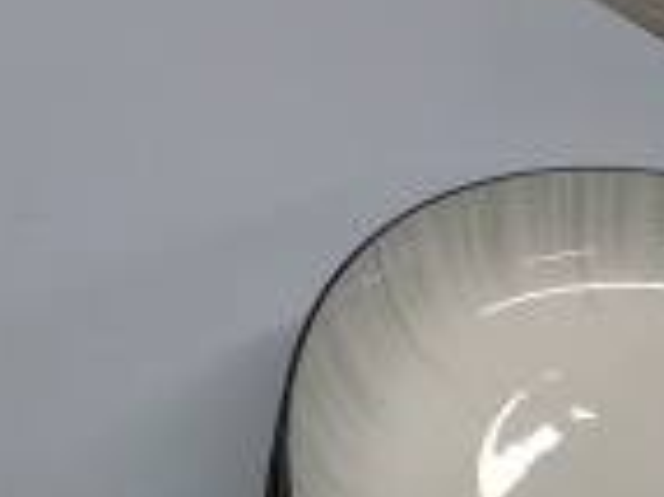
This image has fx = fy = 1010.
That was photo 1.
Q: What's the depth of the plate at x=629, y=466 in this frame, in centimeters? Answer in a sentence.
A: It's about 23 cm away.
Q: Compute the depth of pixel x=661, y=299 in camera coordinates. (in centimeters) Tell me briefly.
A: 26 cm.
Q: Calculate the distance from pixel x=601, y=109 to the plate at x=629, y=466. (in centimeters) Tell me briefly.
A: Just about 16 cm.
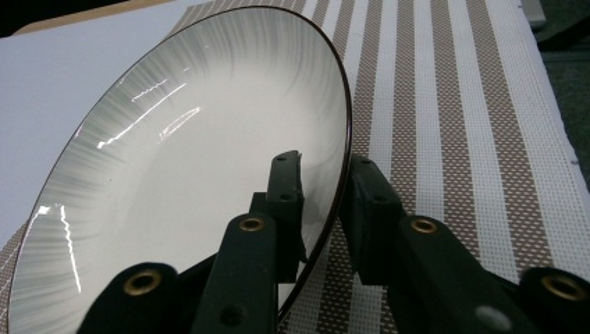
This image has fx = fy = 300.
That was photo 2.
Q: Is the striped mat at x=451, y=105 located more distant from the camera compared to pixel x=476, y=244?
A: yep
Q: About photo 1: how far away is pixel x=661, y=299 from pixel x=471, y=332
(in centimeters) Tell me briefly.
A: Looks like 5 cm.
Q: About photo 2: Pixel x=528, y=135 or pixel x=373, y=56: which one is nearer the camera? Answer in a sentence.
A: Pretty sure it's pixel x=528, y=135.
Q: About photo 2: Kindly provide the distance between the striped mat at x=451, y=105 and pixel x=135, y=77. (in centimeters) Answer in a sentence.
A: My estimate is 18 cm.
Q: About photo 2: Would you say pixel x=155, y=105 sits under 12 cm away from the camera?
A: nope
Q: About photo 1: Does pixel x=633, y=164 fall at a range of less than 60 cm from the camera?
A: yep
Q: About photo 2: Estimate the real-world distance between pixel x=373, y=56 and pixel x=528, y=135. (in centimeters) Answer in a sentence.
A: I'd say 10 cm.
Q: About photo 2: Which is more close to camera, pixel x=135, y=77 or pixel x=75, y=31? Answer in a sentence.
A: Pixel x=135, y=77 is in front.
